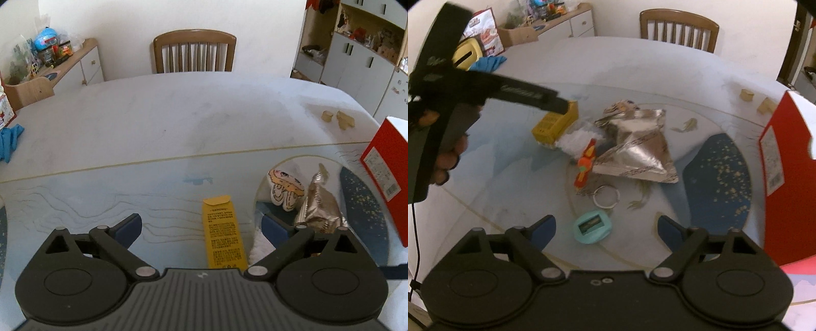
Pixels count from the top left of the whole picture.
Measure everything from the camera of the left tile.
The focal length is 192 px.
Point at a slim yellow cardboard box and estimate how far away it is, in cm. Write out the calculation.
Position in the image: (224, 234)
Edges: (204, 238), (239, 231)
Span in the image = sqrt((239 - 204)^2 + (238 - 231)^2) = 36 px
True span: about 3.3 cm
Distance from the camera = focal length * true span / span in the image = 192 * 3.3 / 36 = 17.6 cm
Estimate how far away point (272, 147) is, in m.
0.288
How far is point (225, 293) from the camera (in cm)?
4.7
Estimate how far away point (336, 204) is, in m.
0.178
